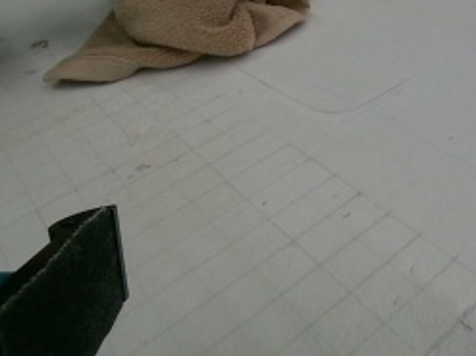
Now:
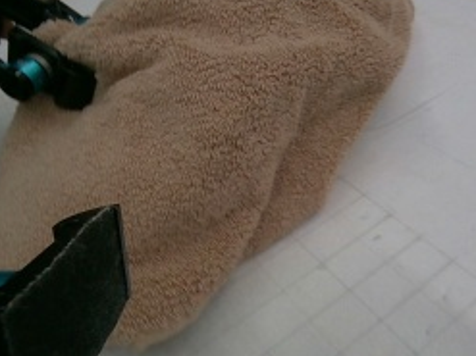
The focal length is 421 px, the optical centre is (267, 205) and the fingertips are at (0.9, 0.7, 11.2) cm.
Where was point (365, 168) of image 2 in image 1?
[335, 149]
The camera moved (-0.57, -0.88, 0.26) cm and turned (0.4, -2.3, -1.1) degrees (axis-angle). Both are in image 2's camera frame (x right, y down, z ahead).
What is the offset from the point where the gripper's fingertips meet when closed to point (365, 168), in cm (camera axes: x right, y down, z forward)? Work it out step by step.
Match in image 1: (335, 149)
Lens distortion: small
Without the rotation = (335, 149) rotated by (-0.4, 2.3, 1.1) degrees = (353, 153)
Shift in y = 153 - 168 = -15 px
Pixels from centre = 153 - 205 = -52 px
Depth = (focal length · move down - pixels from centre · move ahead) / shift = (421 · (-0.88) - (-52) · 0.26) / (-15) = (-370.48 - (-13.52)) / (-15) = -356.96 / (-15) = 23.8 cm
Right of the camera = (x - centre x) · depth / focal length = (365 - 267) · 23.8 / 421 = 5.5 cm
Down from the camera = (y - centre y) · depth / focal length = (168 - 205) · 23.8 / 421 = -2.1 cm
Offset = (right, down, depth) - fingertips = (5.5, -2.1, 23.8) - (0.9, 0.7, 11.2) = (4.6, -2.8, 12.6) cm
Would the fingertips close on that exact spot? no
